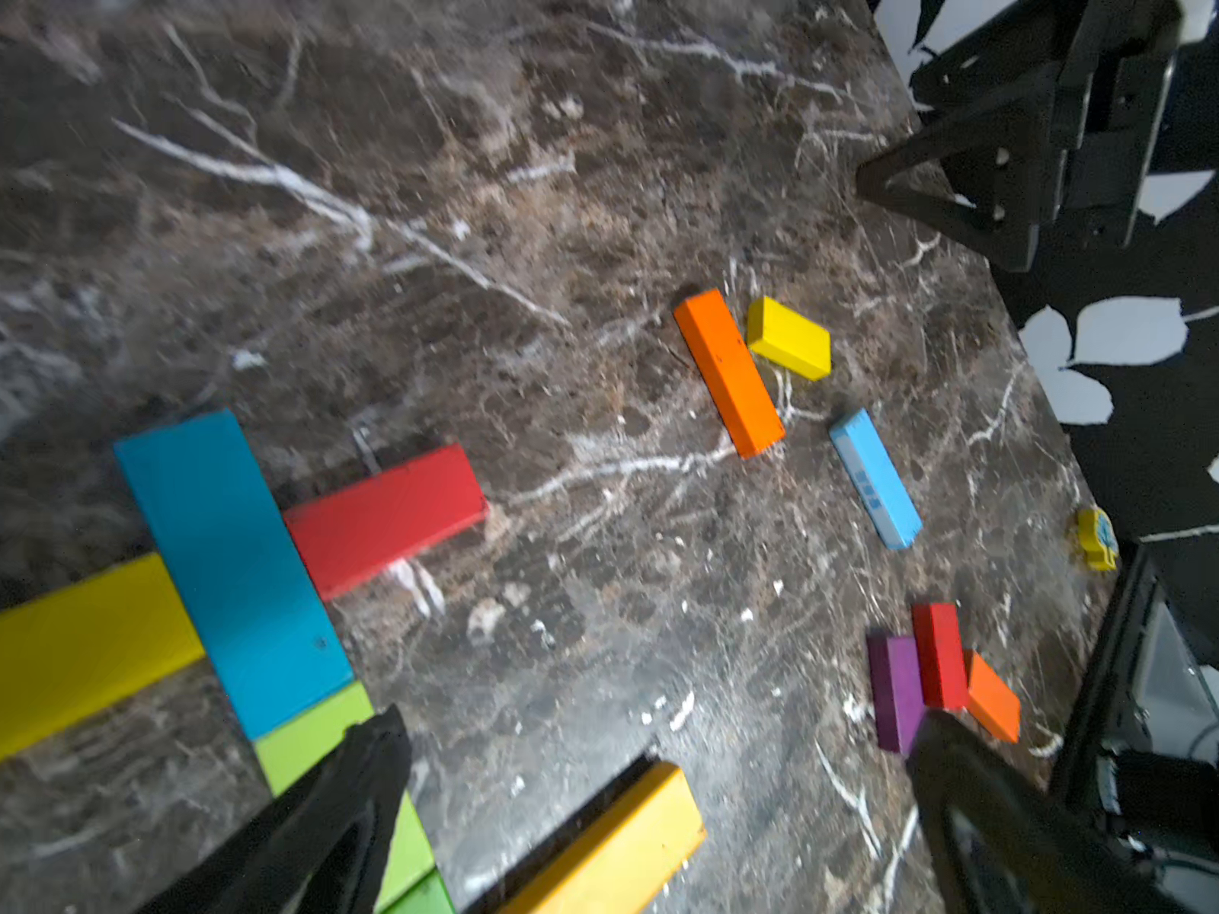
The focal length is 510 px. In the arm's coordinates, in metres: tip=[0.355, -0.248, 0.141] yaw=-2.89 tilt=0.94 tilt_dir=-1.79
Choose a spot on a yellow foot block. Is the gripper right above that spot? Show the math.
Yellow foot block: pixel (628, 842)
Going straight down, the gripper lands at: (478, 685)
Error right in the picture ≈ 0.058 m
Error up in the picture ≈ -0.054 m
Picture right, in the arm's axes = (cos(yaw), sin(yaw)) = (cos(-2.89), sin(-2.89)) = (-0.969, -0.249)
Picture up, in the arm's axes = (-sin(yaw), cos(yaw)) = (0.249, -0.969)
Move = error right × picture right + error up × picture up = 0.058 × (-0.969, -0.249) + (-0.054) × (0.249, -0.969) = (-0.070, 0.038) m
Target = tip + move = (0.355, -0.248) + (-0.070, 0.038) = (0.285, -0.210) m
Distance to move = √((-0.070)² + 0.038²) = 0.080 m
Lined up (within 0.02 m)? 0.080 ≥ 0.02, so no
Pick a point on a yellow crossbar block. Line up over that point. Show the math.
Yellow crossbar block: pixel (51, 666)
Going straight down, the gripper lands at: (478, 685)
Error right in the picture ≈ -0.112 m
Error up in the picture ≈ 0.010 m
Picture right, in the arm's axes = (cos(yaw), sin(yaw)) = (cos(-2.89), sin(-2.89)) = (-0.969, -0.249)
Picture up, in the arm's axes = (-sin(yaw), cos(yaw)) = (0.249, -0.969)
Move = error right × picture right + error up × picture up = -0.112 × (-0.969, -0.249) + 0.010 × (0.249, -0.969) = (0.111, 0.018) m
Target = tip + move = (0.355, -0.248) + (0.111, 0.018) = (0.466, -0.230) m
Distance to move = √(0.111² + 0.018²) = 0.112 m
Lined up before the move (within 0.02 m)? 0.112 ≥ 0.02, so no
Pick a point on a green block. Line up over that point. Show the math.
Green block: pixel (311, 735)
Going straight down, the gripper lands at: (478, 685)
Error right in the picture ≈ -0.052 m
Error up in the picture ≈ -0.010 m
Picture right, in the arm's axes = (cos(yaw), sin(yaw)) = (cos(-2.89), sin(-2.89)) = (-0.969, -0.249)
Picture up, in the arm's axes = (-sin(yaw), cos(yaw)) = (0.249, -0.969)
Move = error right × picture right + error up × picture up = -0.052 × (-0.969, -0.249) + (-0.010) × (0.249, -0.969) = (0.048, 0.023) m
Target = tip + move = (0.355, -0.248) + (0.048, 0.023) = (0.403, -0.225) m
Distance to move = √(0.048² + 0.023²) = 0.053 m
Lined up before the move (within 0.02 m)? 0.053 ≥ 0.02, so no
